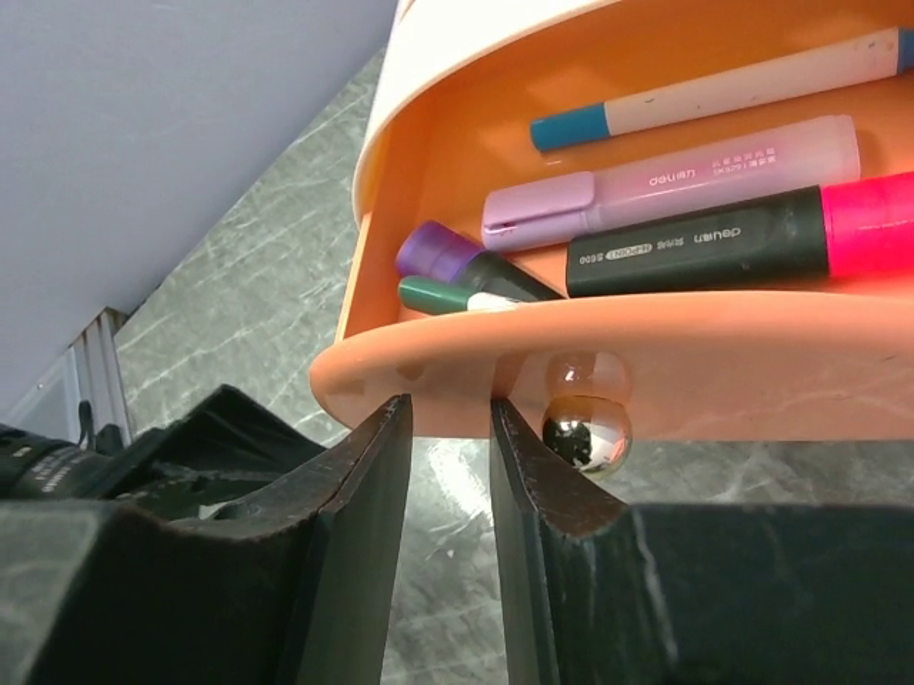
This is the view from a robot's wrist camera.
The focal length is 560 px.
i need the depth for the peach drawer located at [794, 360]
9.8 cm
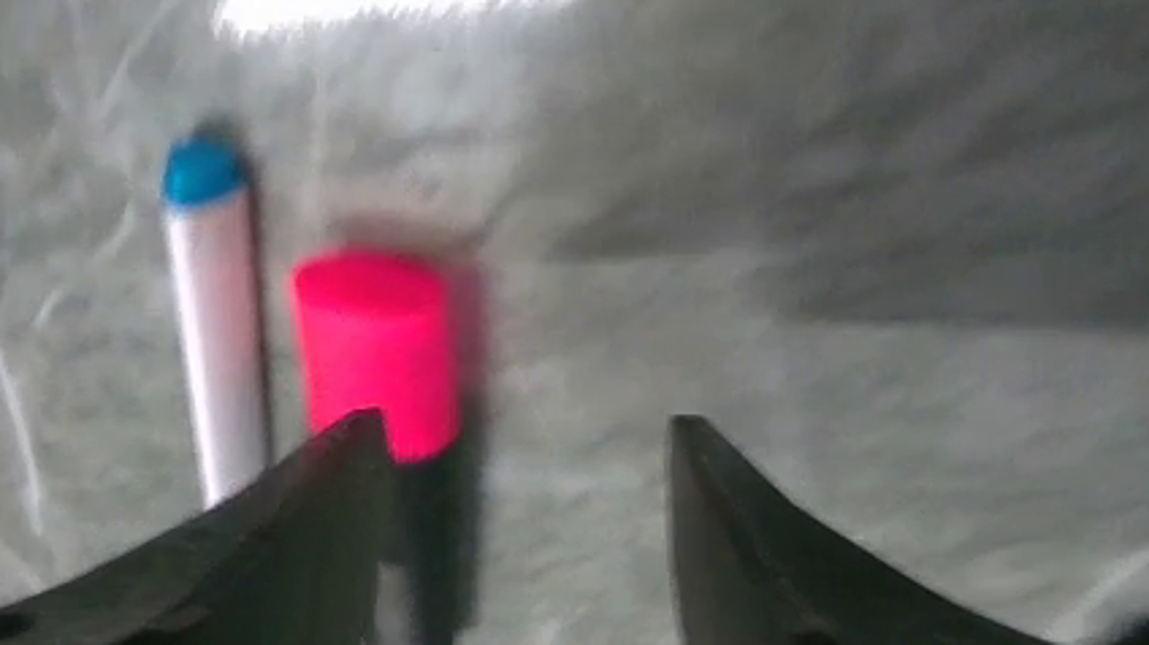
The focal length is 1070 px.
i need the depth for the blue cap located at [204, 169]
16.8 cm
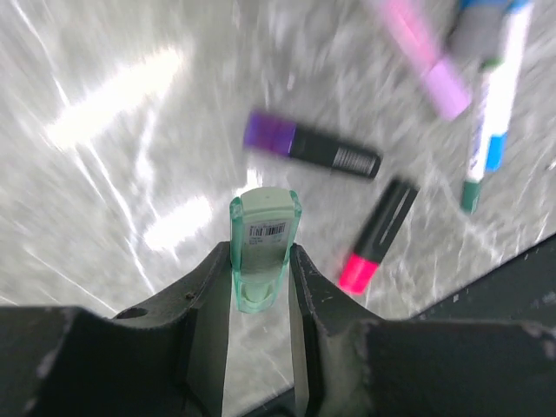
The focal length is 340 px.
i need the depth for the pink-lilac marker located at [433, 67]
23.4 cm
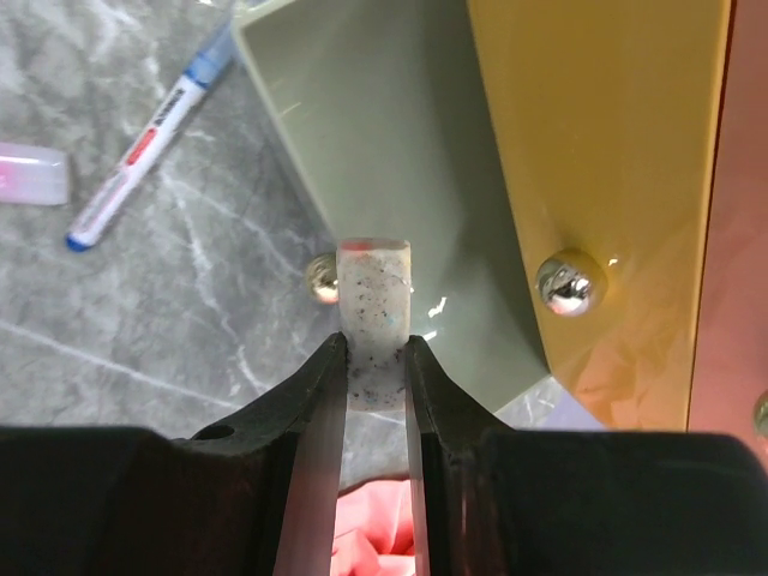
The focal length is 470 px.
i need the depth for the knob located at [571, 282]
15.5 cm
